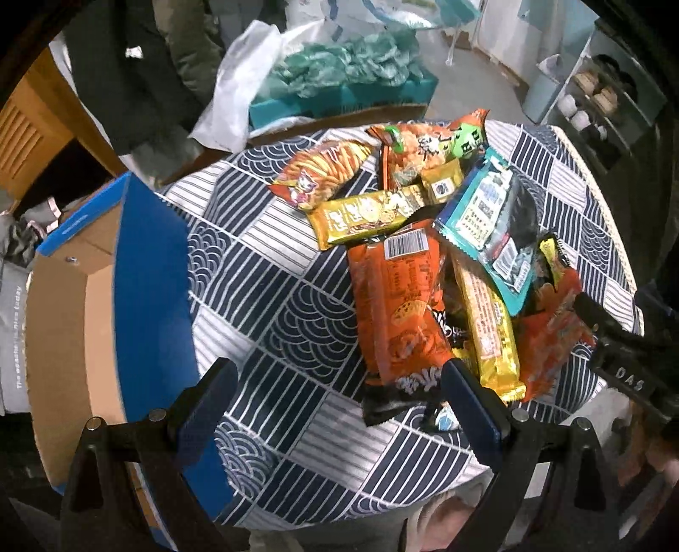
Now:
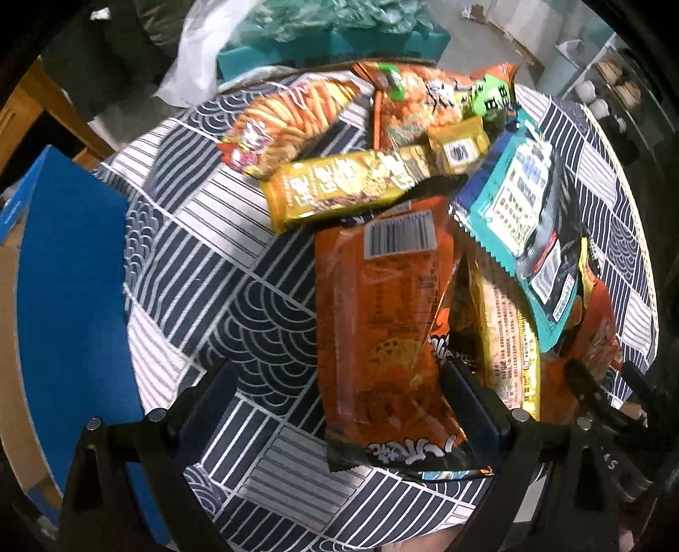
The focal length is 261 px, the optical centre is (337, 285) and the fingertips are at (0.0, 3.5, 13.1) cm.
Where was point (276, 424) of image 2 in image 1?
[323, 391]
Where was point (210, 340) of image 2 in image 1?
[273, 328]
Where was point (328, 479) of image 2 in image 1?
[364, 437]
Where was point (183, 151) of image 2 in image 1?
[239, 189]
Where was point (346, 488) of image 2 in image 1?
[378, 445]
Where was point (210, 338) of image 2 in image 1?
[272, 326]
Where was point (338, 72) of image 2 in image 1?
[353, 128]
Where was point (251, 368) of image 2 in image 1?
[304, 348]
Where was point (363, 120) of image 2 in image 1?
[374, 166]
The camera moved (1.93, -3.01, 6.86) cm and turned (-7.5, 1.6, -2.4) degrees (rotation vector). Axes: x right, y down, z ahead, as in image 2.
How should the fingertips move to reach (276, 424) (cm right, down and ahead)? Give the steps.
Same point in image 1: (323, 391)
Lens distortion: too large to triangulate
Depth by eye: about 15.1 cm
Right of the camera: about -4.1 cm
Down from the camera: about 9.2 cm
From the fingertips = (right, down, depth) - fingertips = (-4.1, 9.2, 15.1) - (0.0, 3.5, 13.1) = (-4.1, 5.7, 2.0) cm
If I closed now, would that point be between the fingertips? no
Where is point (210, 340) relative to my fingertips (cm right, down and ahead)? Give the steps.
Same point in image 1: (273, 328)
Lens distortion: too large to triangulate
Depth by eye: about 15.3 cm
Right of the camera: about -8.3 cm
Down from the camera: about 3.6 cm
From the fingertips = (right, down, depth) - fingertips = (-8.3, 3.6, 15.3) - (0.0, 3.5, 13.1) = (-8.3, 0.1, 2.2) cm
If I closed now, would that point be between the fingertips? no
